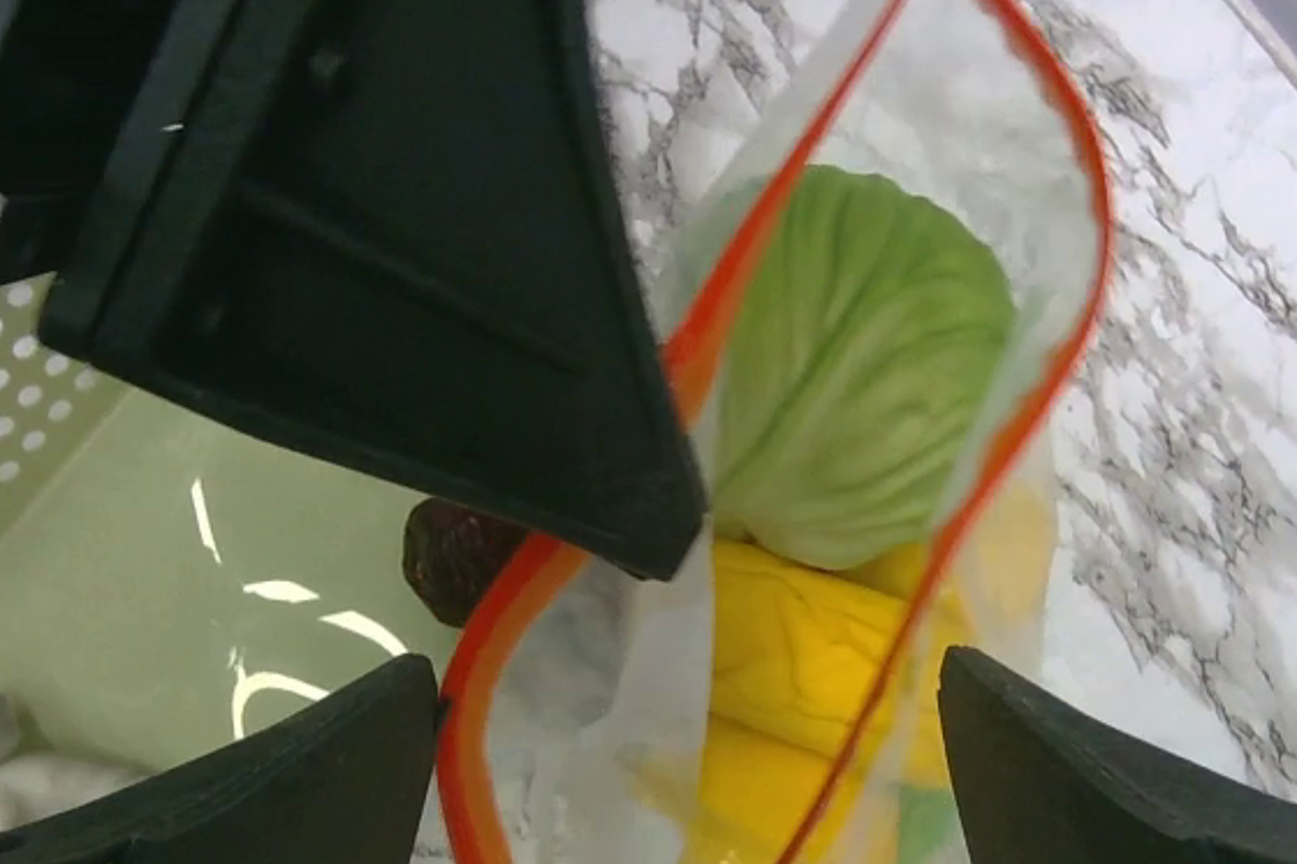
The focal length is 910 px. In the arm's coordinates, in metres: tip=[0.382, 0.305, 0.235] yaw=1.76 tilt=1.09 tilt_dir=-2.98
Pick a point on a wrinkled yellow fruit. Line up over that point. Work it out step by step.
Wrinkled yellow fruit: at (800, 631)
Where the gripper would land: (680, 716)
Offset right in the image ≈ 0.030 m
Offset up in the image ≈ 0.017 m
Image right, in the arm's axes = (cos(yaw), sin(yaw)) = (cos(1.76), sin(1.76)) = (-0.188, 0.982)
Image up, in the arm's axes = (-sin(yaw), cos(yaw)) = (-0.982, -0.188)
Move = offset right × image right + offset up × image up = 0.030 × (-0.188, 0.982) + 0.017 × (-0.982, -0.188) = (-0.022, 0.026) m
New position = tip + move = (0.382, 0.305) + (-0.022, 0.026) = (0.360, 0.331) m
Distance to move = √((-0.022)² + 0.026²) = 0.034 m
Lined up already (within 0.02 m)? 0.034 ≥ 0.02, so no
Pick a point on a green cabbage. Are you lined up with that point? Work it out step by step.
Green cabbage: at (878, 311)
Where the gripper would land: (680, 716)
Offset right in the image ≈ 0.043 m
Offset up in the image ≈ 0.080 m
Image right, in the arm's axes = (cos(yaw), sin(yaw)) = (cos(1.76), sin(1.76)) = (-0.188, 0.982)
Image up, in the arm's axes = (-sin(yaw), cos(yaw)) = (-0.982, -0.188)
Move = offset right × image right + offset up × image up = 0.043 × (-0.188, 0.982) + 0.080 × (-0.982, -0.188) = (-0.087, 0.027) m
New position = tip + move = (0.382, 0.305) + (-0.087, 0.027) = (0.295, 0.332) m
Distance to move = √((-0.087)² + 0.027²) = 0.091 m
Lined up (within 0.02 m)? 0.091 ≥ 0.02, so no
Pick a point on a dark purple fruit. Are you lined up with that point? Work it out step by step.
Dark purple fruit: at (455, 550)
Where the gripper would land: (680, 716)
Offset right in the image ≈ -0.079 m
Offset up in the image ≈ 0.056 m
Image right, in the arm's axes = (cos(yaw), sin(yaw)) = (cos(1.76), sin(1.76)) = (-0.188, 0.982)
Image up, in the arm's axes = (-sin(yaw), cos(yaw)) = (-0.982, -0.188)
Move = offset right × image right + offset up × image up = -0.079 × (-0.188, 0.982) + 0.056 × (-0.982, -0.188) = (-0.040, -0.088) m
New position = tip + move = (0.382, 0.305) + (-0.040, -0.088) = (0.342, 0.217) m
Distance to move = √((-0.040)² + (-0.088)²) = 0.097 m
Lined up (within 0.02 m)? 0.097 ≥ 0.02, so no
